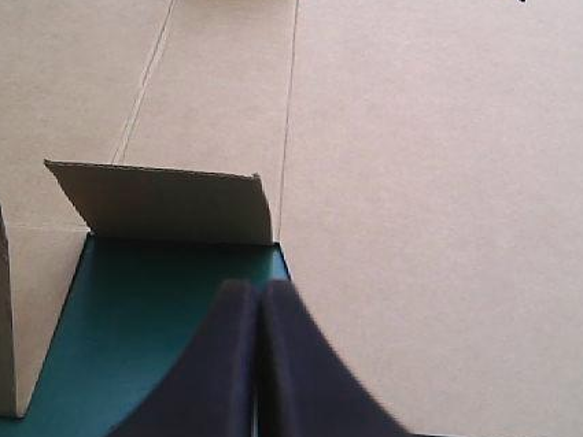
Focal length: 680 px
Still short of the plain teal-green cover @ (139, 297) after the jaws advance 310 millimeters straight ahead?
A: No
B: Yes
A
Need the left-right offset of the plain teal-green cover @ (139, 297) wrt the fingertips.
A: 55 millimeters to the right
B: 55 millimeters to the left
B
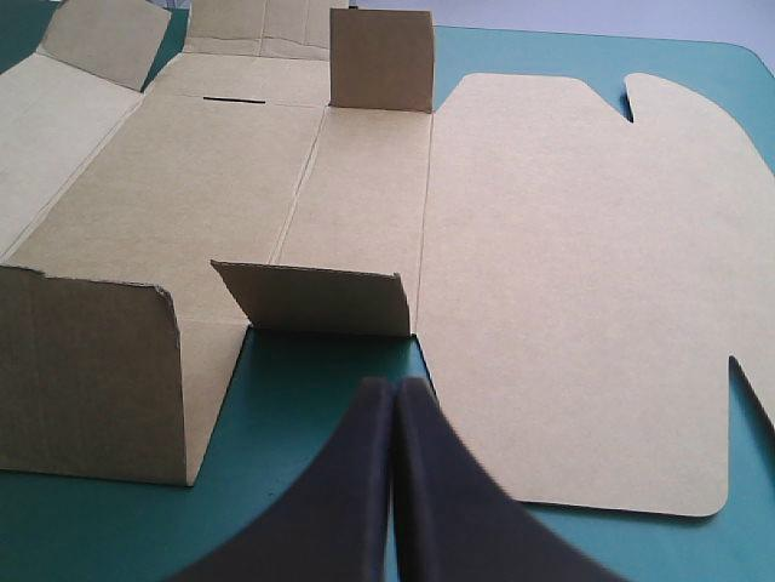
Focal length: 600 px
Still short of the plain teal-green cover @ (65, 528) after the jaws advance 160 millimeters straight ahead?
A: No
B: Yes
A
Need the left-right offset of the plain teal-green cover @ (65, 528) wrt the fingertips.
A: 143 millimeters to the left
B: 143 millimeters to the right
A
